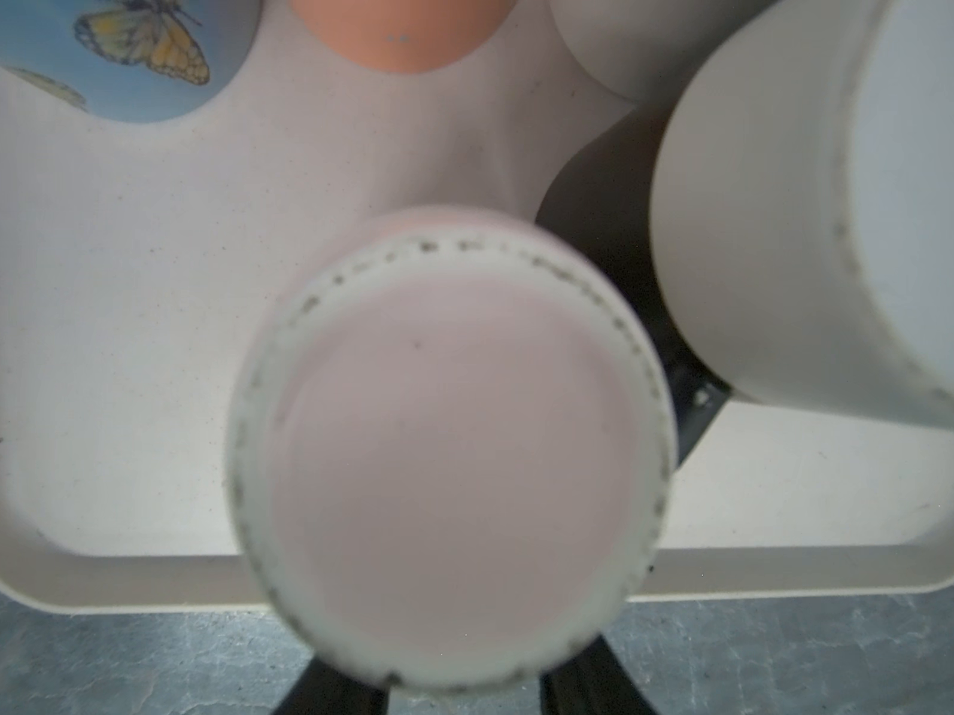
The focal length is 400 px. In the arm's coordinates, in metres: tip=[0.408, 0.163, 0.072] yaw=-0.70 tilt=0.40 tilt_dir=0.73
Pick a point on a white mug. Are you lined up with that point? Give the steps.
White mug: at (834, 217)
Spot straight below the gripper: (449, 487)
Offset right in the image ~ 0.042 m
Offset up in the image ~ 0.069 m
Image right, in the arm's axes = (cos(yaw), sin(yaw)) = (cos(-0.70), sin(-0.70)) = (0.765, -0.644)
Image up, in the arm's axes = (-sin(yaw), cos(yaw)) = (0.644, 0.765)
Move = offset right * image right + offset up * image up = 0.042 * (0.765, -0.644) + 0.069 * (0.644, 0.765) = (0.077, 0.026) m
Goal = tip + move = (0.408, 0.163) + (0.077, 0.026) = (0.485, 0.189) m
Distance to move = sqrt(0.077**2 + 0.026**2) = 0.081 m
Lined up (within 0.02 m)? 0.081 >= 0.02, so no
